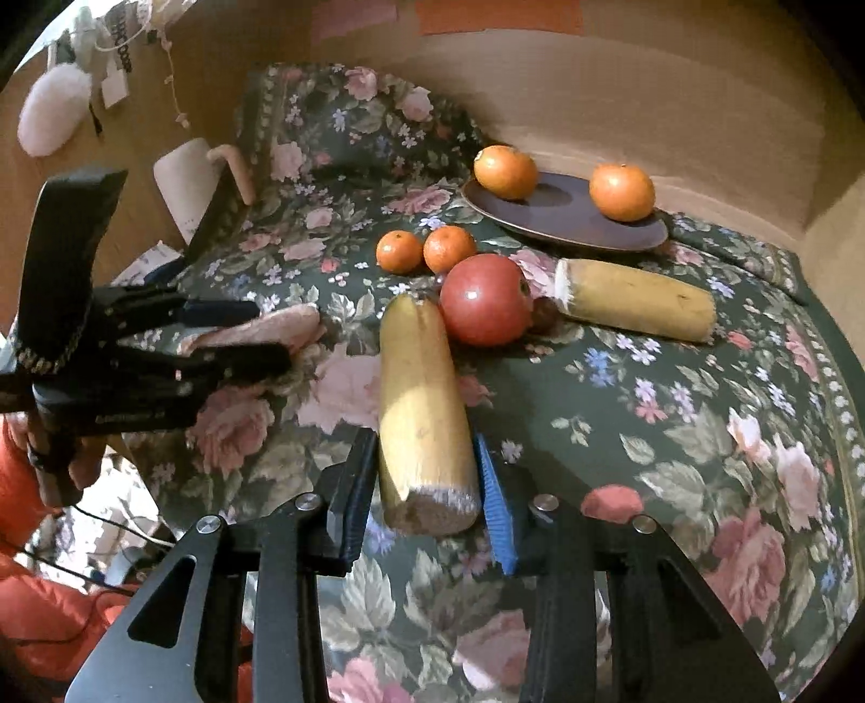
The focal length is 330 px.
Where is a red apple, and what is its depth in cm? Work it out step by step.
Position in the image: (485, 300)
Endpoints: (470, 256), (499, 345)
Span in pixels = sqrt((499 - 470)^2 + (345 - 256)^2) = 94 px
Physical span ≈ 4.7 cm
Distance = focal length * physical span / span in pixels = 330 * 4.7 / 94 = 16.5 cm
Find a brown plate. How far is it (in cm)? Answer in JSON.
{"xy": [561, 217], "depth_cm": 27.0}
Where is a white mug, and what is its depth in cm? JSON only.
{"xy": [190, 184], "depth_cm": 28.8}
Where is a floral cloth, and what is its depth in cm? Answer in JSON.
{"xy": [676, 432], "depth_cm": 12.1}
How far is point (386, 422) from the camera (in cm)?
11.1
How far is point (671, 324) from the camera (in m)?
0.155
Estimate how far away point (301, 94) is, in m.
0.283
